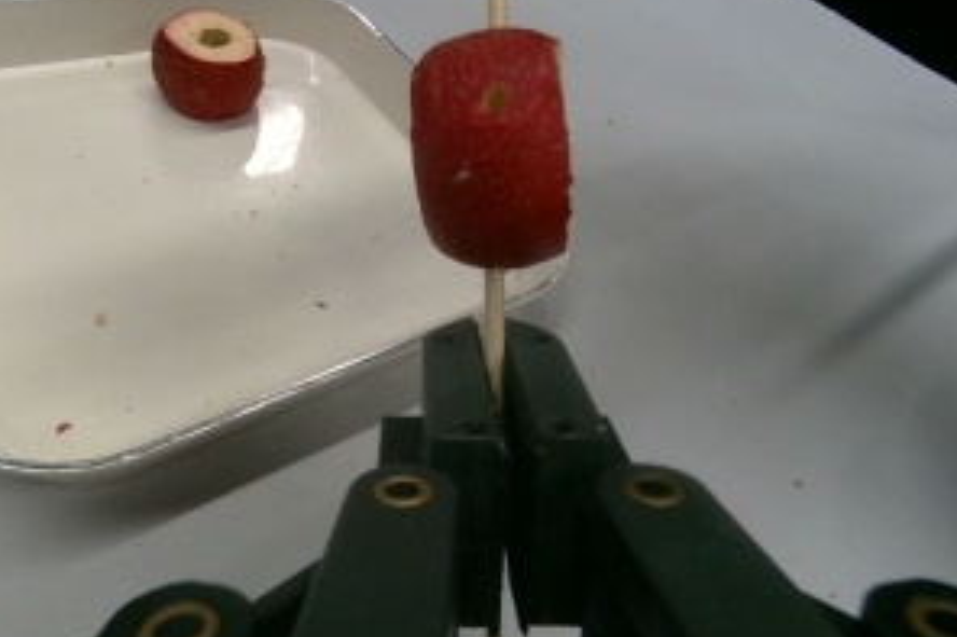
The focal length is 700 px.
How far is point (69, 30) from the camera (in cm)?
20.2
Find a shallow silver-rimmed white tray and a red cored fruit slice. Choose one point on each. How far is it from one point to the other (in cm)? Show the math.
Shallow silver-rimmed white tray: pixel (143, 269), depth ≈ 16.3 cm
Red cored fruit slice: pixel (493, 150), depth ≈ 7.0 cm
Gap in the image plane ≈ 7.1 cm
Depth gap = 16.3 - 7.0 = 9.3 cm
Straight-line distance = √(gap in the image plane² + depth gap²) = √(7.1² + 9.3²) = 11.7 cm
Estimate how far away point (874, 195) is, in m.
0.27
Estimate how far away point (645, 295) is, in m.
0.20
